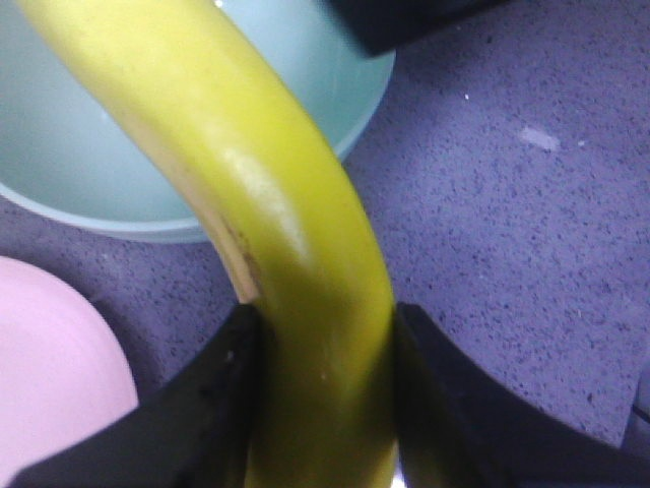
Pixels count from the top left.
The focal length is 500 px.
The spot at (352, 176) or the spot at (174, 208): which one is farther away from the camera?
the spot at (352, 176)
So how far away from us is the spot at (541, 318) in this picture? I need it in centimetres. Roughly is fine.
about 27 cm
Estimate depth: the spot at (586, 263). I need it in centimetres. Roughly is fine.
about 29 cm
